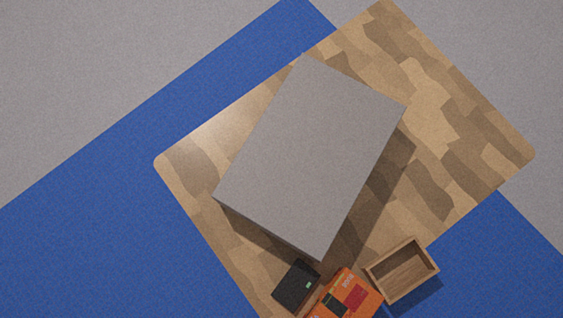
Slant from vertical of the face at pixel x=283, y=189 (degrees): 90
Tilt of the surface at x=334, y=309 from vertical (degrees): 90
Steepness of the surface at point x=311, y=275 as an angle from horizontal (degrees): 0
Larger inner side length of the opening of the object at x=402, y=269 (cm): 6.6
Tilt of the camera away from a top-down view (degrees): 15
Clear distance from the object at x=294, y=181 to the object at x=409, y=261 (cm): 4.9
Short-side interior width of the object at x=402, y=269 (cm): 4.2
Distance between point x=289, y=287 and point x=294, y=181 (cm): 13.4
